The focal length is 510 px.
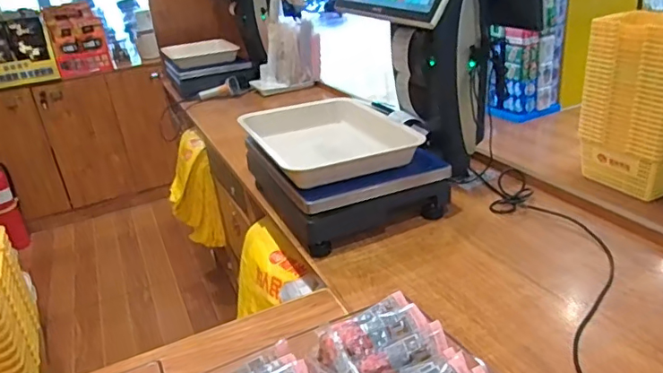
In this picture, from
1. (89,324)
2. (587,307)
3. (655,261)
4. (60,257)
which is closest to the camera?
(587,307)

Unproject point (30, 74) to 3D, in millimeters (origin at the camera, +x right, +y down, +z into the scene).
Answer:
(-1384, -513, 2348)

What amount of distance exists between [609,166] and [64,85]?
105.14 inches

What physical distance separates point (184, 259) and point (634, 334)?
190.7 cm

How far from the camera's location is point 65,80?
2423 millimetres

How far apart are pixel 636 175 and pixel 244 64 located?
1886 mm

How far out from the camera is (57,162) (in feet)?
8.215

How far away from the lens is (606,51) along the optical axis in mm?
2360

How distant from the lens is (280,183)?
862 mm

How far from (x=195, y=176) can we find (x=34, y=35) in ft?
4.648

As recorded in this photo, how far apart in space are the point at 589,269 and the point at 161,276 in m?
1.782

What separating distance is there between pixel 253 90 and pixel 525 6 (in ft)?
3.869

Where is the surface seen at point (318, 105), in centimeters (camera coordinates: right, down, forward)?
(-2.7, -17.1, 107.7)

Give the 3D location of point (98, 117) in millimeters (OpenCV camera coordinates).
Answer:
(-1166, -347, 2549)

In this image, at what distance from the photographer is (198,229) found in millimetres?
1631

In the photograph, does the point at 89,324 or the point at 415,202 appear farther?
the point at 89,324

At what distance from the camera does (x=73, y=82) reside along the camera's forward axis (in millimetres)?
2450

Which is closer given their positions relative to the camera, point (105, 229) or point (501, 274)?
point (501, 274)

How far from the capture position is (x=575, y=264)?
75.4cm

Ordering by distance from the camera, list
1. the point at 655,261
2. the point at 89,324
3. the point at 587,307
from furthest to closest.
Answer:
the point at 89,324 > the point at 655,261 > the point at 587,307

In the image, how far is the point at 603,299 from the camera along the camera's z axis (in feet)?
2.214

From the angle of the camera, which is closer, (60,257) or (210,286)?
(210,286)

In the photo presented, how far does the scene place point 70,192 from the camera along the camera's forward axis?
8.403 ft
